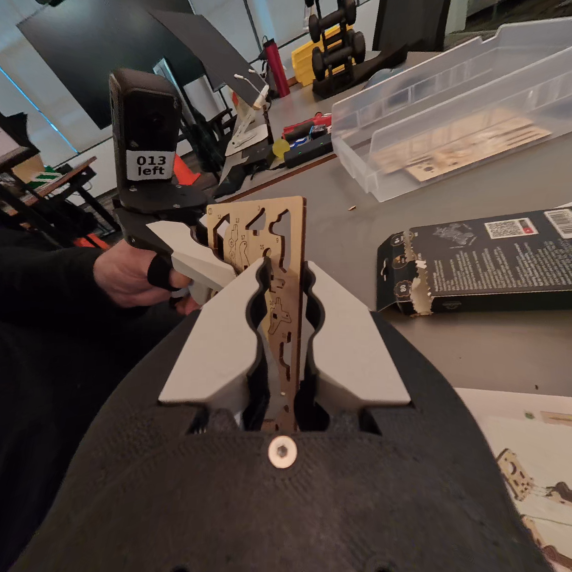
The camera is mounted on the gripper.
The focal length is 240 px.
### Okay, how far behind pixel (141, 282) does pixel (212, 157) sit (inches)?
~64.4 inches.

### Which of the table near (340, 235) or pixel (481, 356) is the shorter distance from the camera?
Pixel (481, 356).

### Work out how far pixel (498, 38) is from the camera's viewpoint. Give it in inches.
~15.1 inches.

